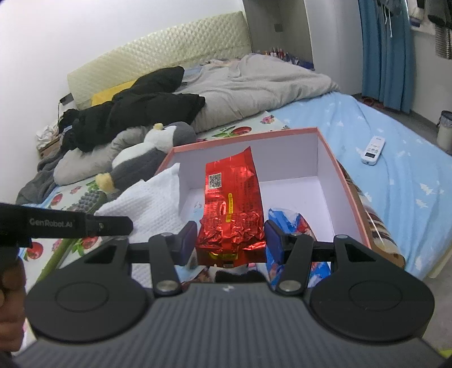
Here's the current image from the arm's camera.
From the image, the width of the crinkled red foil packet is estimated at 0.047 m.
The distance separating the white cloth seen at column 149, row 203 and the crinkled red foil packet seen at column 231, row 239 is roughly 0.116 m.
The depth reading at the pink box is 0.436 m.
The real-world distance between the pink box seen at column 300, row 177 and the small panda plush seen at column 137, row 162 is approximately 0.381 m.
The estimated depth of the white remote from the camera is 0.418 m.
